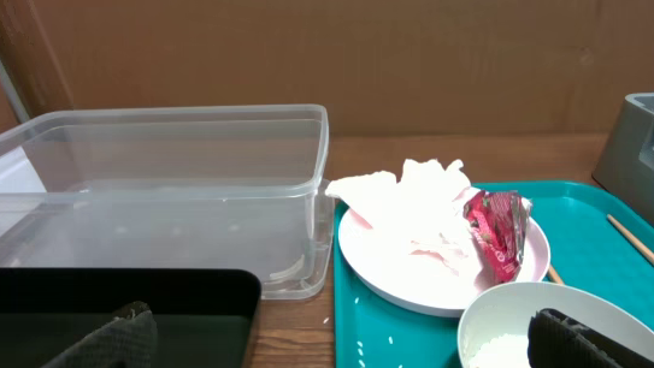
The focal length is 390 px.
Seen from the camera, which is farther off, the spot at (x=620, y=248) or the spot at (x=186, y=352)?
the spot at (x=620, y=248)
Of the spot at (x=502, y=220) and the spot at (x=593, y=144), which lies nearer to the camera?
the spot at (x=502, y=220)
Distance, the spot at (x=121, y=40) to the spot at (x=253, y=81) (cm)?
roughly 19.4 centimeters
need distance the spot at (x=367, y=147) to the spot at (x=186, y=352)
[cm]
roughly 37.6 centimeters
